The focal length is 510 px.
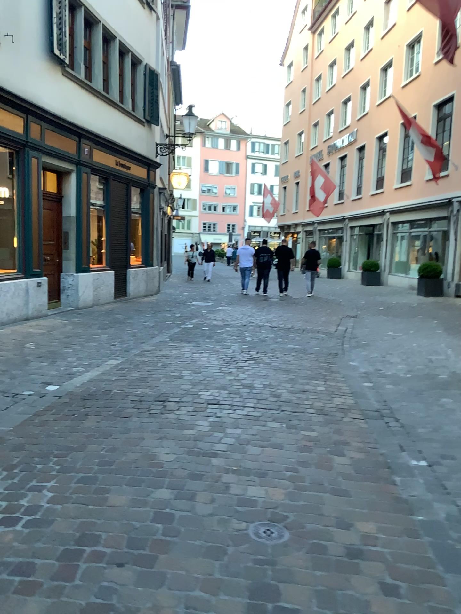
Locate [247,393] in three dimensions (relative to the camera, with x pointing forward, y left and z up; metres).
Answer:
(4.51, -0.16, -0.82)

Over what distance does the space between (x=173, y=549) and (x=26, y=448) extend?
4.88 ft

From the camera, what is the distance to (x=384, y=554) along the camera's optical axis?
7.27ft

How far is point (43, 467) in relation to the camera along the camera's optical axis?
9.54 feet

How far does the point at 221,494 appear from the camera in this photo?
264 centimetres

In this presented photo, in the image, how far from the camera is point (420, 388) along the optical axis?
16.1 feet

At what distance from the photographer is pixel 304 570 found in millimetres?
2039

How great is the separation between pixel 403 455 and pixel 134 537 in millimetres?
1884

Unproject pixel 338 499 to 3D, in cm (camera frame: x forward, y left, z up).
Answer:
(268, -57, -104)

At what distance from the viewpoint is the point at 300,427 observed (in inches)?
146

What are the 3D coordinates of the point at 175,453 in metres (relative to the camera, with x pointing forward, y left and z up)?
(3.13, 0.33, -0.94)

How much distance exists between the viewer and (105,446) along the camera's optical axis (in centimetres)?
322

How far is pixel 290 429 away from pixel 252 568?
5.49ft

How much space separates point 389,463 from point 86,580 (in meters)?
1.99

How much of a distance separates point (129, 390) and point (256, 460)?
174 cm

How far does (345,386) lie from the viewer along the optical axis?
192 inches

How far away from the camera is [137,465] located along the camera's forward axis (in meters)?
2.94
